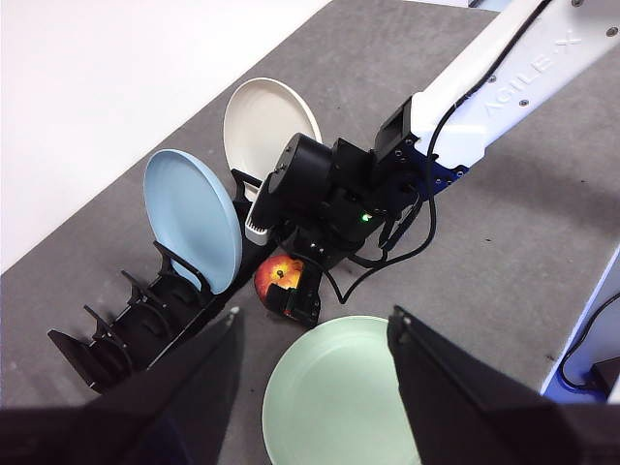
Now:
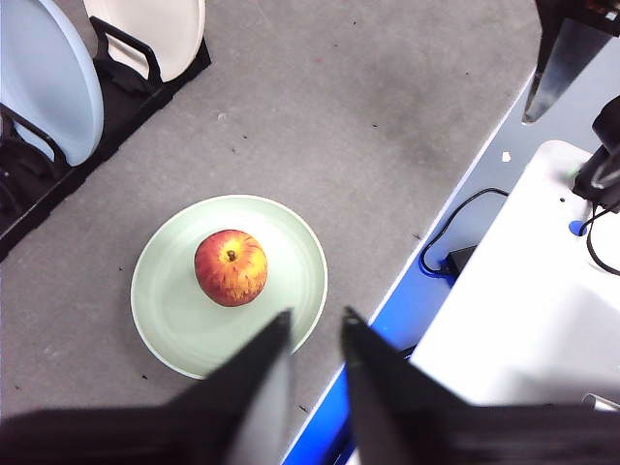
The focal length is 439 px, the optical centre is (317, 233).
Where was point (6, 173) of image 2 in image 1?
[164, 305]
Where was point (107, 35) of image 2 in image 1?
[244, 182]
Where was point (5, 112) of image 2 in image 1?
[164, 252]
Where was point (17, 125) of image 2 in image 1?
[173, 262]
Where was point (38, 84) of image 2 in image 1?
[191, 228]
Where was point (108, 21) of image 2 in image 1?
[246, 172]
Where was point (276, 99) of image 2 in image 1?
hidden
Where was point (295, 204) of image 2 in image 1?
hidden
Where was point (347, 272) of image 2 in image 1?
hidden
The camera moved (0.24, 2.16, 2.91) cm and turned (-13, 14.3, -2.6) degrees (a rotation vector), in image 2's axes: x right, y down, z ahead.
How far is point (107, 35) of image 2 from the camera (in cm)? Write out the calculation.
In image 1: (244, 182)
Lens distortion: small
With the camera's turn undone = (244, 182) rotated by (13, -14.3, 2.6) degrees = (121, 61)
Shift in y = 61 - 35 = 26 px
Pixels from centre = 61 - 233 = -172 px
Depth = (focal length * move down - pixels from centre * move ahead) / shift = (439 * 2.16 - (-172) * 2.91) / 26 = (948.24 - (-500.52)) / 26 = 1448.76 / 26 = 55.7 cm
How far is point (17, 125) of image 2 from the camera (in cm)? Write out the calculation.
In image 1: (173, 262)
Lens distortion: small
With the camera's turn undone = (173, 262) rotated by (13, -14.3, 2.6) degrees = (35, 148)
Shift in y = 148 - 125 = 23 px
Pixels from centre = 148 - 233 = -85 px
Depth = (focal length * move down - pixels from centre * move ahead) / shift = (439 * 2.16 - (-85) * 2.91) / 23 = (948.24 - (-247.35)) / 23 = 1195.59 / 23 = 52.0 cm
